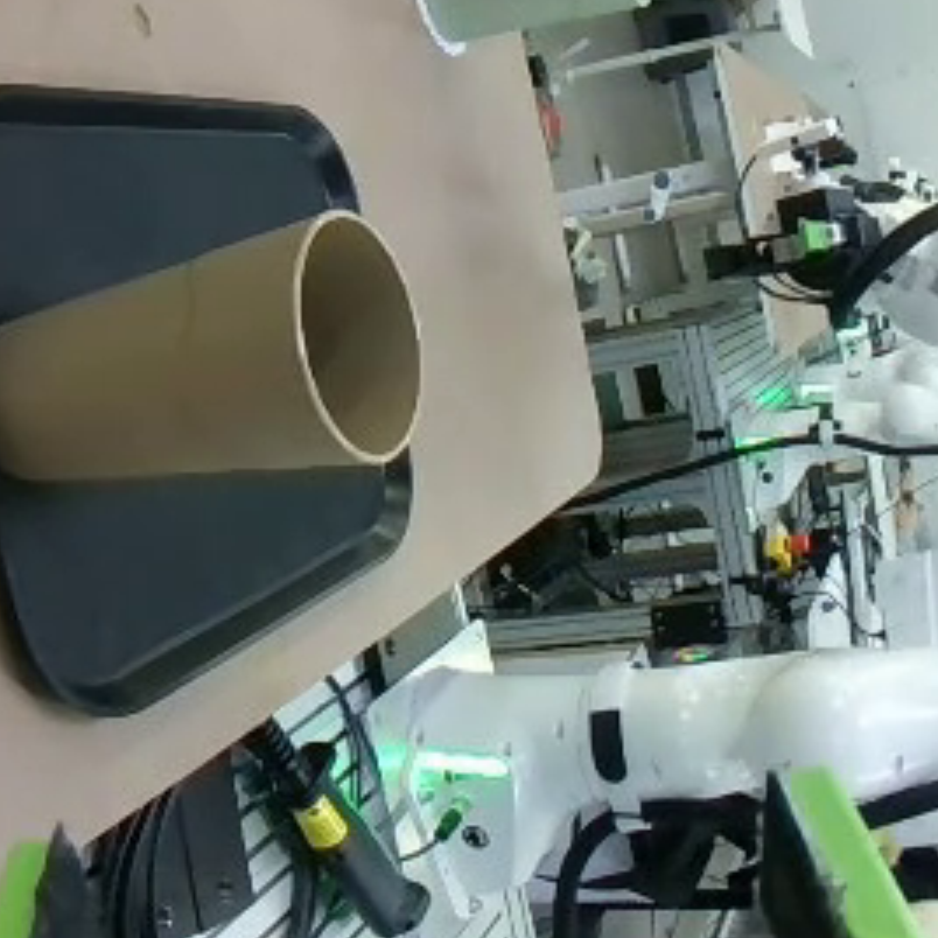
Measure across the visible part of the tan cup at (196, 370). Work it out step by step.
Actual size ≈ 7.5 cm
Opposite edges: (186, 259), (206, 475)
Size in pixels = sqrt((206 - 186)^2 + (475 - 259)^2) = 217 px
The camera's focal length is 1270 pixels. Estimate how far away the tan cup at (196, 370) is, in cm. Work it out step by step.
Depth = focal length * actual size / size in pixels = 1270 * 7.5 / 217 = 43.9 cm
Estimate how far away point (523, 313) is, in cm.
96.7
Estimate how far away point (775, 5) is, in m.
3.03
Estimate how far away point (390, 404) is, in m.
0.45
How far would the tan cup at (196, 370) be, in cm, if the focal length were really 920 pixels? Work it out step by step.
Depth = focal length * actual size / size in pixels = 920 * 7.5 / 217 = 31.8 cm
